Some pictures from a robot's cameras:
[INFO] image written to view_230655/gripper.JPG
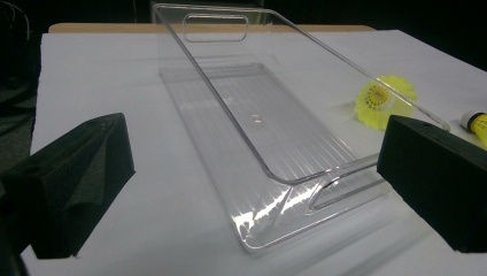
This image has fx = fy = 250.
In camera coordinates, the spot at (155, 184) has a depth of 0.192 meters.
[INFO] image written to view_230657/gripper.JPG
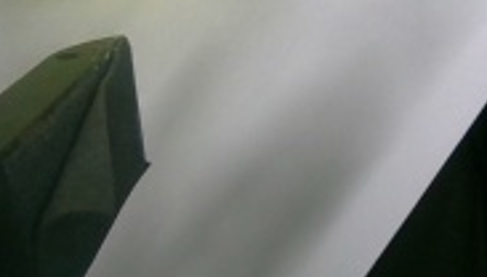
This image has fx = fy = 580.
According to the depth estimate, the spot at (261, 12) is 0.123 meters from the camera.
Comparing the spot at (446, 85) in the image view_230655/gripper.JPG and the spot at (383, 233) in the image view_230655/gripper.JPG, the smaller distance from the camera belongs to the spot at (383, 233) in the image view_230655/gripper.JPG.
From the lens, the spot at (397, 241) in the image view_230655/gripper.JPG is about 0.191 meters away.
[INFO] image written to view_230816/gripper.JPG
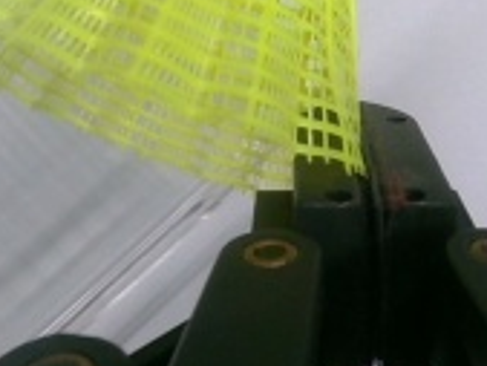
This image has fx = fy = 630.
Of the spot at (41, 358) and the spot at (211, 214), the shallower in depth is the spot at (41, 358).
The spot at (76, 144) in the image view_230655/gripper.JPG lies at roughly 0.063 meters from the camera.
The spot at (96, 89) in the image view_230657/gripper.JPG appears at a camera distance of 0.087 meters.
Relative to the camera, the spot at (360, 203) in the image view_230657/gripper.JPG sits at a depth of 0.135 meters.
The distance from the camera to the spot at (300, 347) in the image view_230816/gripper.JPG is 0.063 meters.
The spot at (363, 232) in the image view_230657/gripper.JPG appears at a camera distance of 0.136 meters.
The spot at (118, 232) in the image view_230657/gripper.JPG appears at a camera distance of 0.125 meters.
